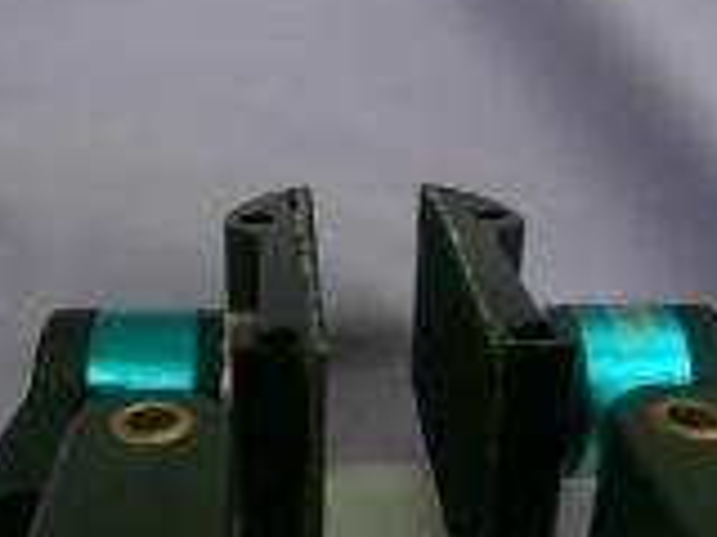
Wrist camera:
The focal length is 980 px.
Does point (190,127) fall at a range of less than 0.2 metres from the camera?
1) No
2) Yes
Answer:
2)
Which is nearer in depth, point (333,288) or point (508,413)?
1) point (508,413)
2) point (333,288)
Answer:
1)
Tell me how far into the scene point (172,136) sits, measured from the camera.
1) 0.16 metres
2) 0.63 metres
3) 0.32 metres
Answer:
1)
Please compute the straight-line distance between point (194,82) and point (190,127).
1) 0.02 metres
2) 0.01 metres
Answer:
2)
